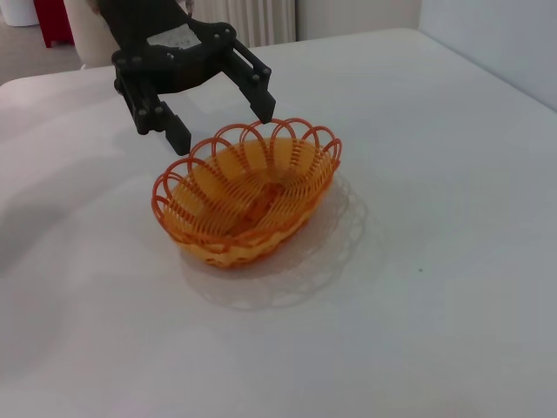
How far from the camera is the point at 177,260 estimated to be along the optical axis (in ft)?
1.28

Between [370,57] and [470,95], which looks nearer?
[470,95]

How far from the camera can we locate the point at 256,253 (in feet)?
1.21

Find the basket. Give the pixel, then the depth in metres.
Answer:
(244, 203), 0.436 metres

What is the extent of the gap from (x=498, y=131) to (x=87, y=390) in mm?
440

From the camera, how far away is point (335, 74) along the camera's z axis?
2.204ft

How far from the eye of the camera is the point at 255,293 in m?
0.36

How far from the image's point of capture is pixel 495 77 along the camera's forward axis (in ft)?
2.10

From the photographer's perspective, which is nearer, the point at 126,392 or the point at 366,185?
the point at 126,392

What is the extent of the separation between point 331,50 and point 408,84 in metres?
0.15

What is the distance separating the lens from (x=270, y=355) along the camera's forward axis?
31.8 centimetres

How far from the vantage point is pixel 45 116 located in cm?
60.0

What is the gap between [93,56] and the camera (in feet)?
5.24

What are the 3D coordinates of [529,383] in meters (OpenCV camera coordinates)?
(0.136, 0.096, 0.296)

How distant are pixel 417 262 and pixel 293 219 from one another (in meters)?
0.10

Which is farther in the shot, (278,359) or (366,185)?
(366,185)

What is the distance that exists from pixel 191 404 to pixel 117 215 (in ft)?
0.65

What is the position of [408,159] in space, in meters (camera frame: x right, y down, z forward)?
(0.117, -0.047, 0.495)
